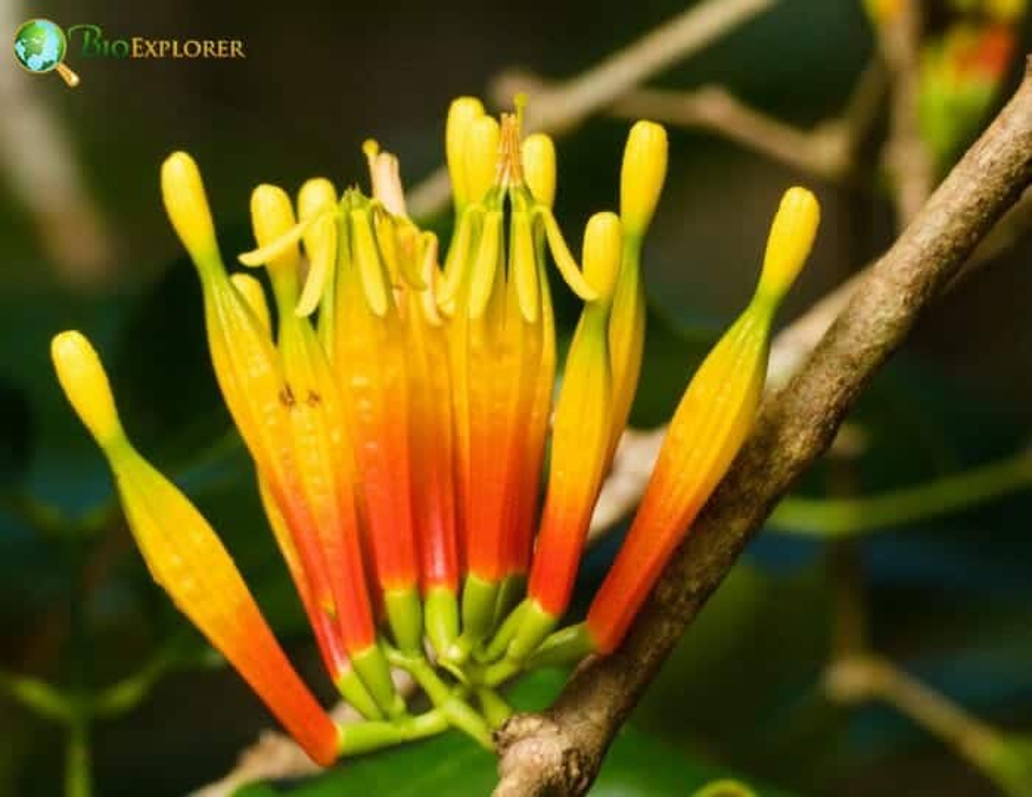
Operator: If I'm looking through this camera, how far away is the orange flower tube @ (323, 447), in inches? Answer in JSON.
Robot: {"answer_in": 8.3}
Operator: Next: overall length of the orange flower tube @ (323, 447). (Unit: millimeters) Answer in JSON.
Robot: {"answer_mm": 41}
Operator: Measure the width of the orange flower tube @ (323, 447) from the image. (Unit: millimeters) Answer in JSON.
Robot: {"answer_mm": 4}
